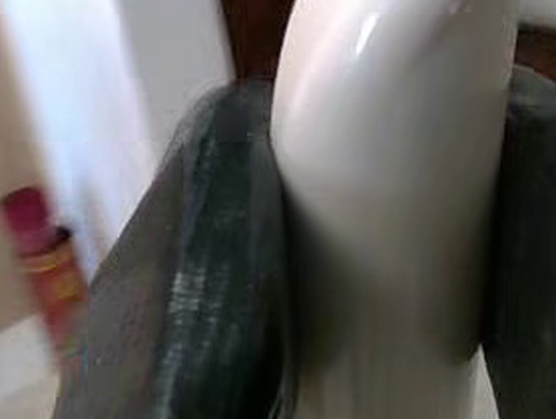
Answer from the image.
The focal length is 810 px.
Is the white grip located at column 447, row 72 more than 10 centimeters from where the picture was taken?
No.
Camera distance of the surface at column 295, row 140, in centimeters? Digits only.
6.9
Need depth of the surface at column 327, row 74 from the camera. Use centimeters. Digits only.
6.4
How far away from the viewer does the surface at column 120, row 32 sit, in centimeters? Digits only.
96.1
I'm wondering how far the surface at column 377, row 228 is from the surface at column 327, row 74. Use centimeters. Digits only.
1.5
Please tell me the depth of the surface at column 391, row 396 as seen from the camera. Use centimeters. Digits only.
8.5
